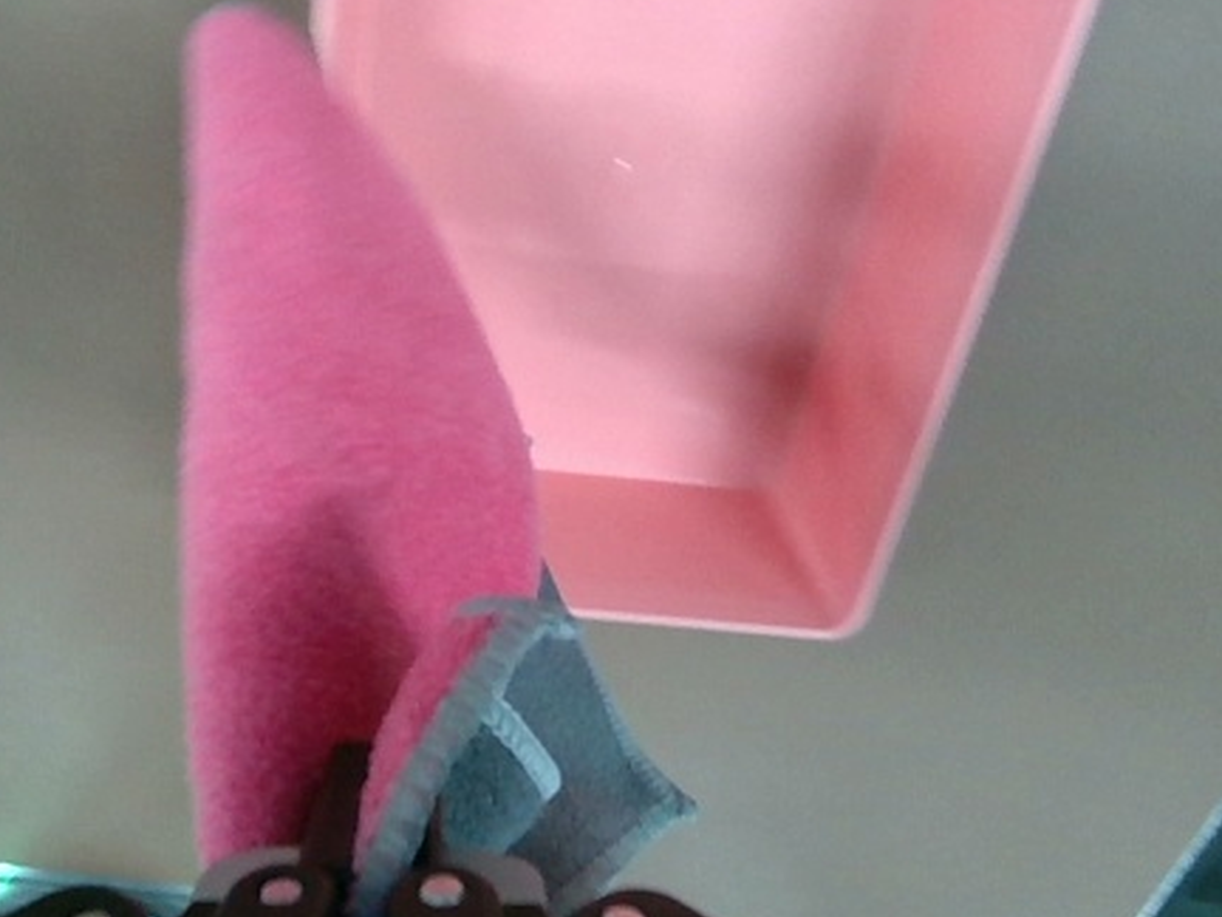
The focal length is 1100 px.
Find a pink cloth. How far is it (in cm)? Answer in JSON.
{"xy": [355, 448], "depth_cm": 15.9}
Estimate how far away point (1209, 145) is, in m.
0.464
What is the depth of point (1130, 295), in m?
0.496
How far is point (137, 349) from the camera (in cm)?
49.9
